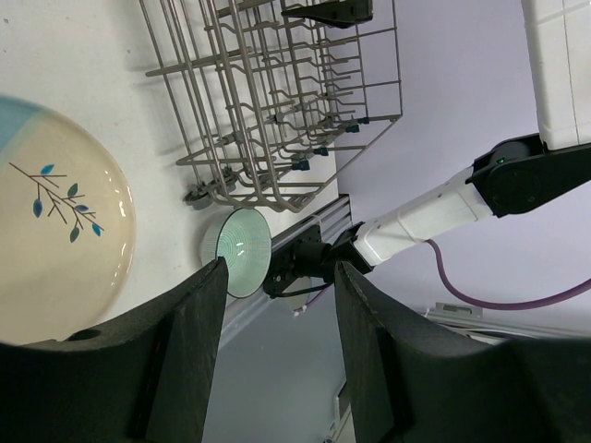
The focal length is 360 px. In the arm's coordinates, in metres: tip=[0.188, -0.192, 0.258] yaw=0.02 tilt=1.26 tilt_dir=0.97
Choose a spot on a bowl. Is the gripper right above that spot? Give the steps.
Bowl: pixel (236, 237)
Where the gripper would land: (1, 245)
Error right in the image ≈ 0.248 m
Error up in the image ≈ 0.002 m
Image right, in the arm's axes = (cos(yaw), sin(yaw)) = (cos(0.02), sin(0.02)) = (1.000, 0.020)
Image up, in the arm's axes = (-sin(yaw), cos(yaw)) = (-0.020, 1.000)
Move = error right × image right + error up × image up = 0.248 × (1.000, 0.020) + 0.002 × (-0.020, 1.000) = (0.248, 0.007) m
New position = tip + move = (0.188, -0.192) + (0.248, 0.007) = (0.436, -0.185) m
Length of the move = √(0.248² + 0.007²) = 0.248 m
Lined up (within 0.02 m)? 0.248 ≥ 0.02, so no
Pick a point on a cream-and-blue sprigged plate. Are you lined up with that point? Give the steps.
Cream-and-blue sprigged plate: pixel (66, 207)
Where the gripper would land: (1, 245)
Error right in the image ≈ 0.045 m
Error up in the image ≈ 0.032 m
Image right, in the arm's axes = (cos(yaw), sin(yaw)) = (cos(0.02), sin(0.02)) = (1.000, 0.020)
Image up, in the arm's axes = (-sin(yaw), cos(yaw)) = (-0.020, 1.000)
Move = error right × image right + error up × image up = 0.045 × (1.000, 0.020) + 0.032 × (-0.020, 1.000) = (0.044, 0.033) m
New position = tip + move = (0.188, -0.192) + (0.044, 0.033) = (0.232, -0.159) m
Length of the move = √(0.044² + 0.033²) = 0.055 m
Lined up (within 0.02 m)? 0.055 ≥ 0.02, so no
